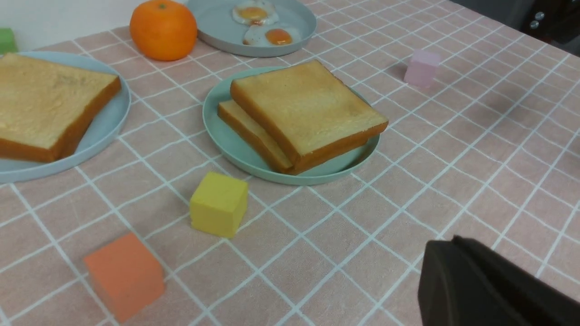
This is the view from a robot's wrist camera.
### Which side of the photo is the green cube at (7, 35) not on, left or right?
right

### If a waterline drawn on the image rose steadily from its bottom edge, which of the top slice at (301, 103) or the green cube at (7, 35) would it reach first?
the top slice

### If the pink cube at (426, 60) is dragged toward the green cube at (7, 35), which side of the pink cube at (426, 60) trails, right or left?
right

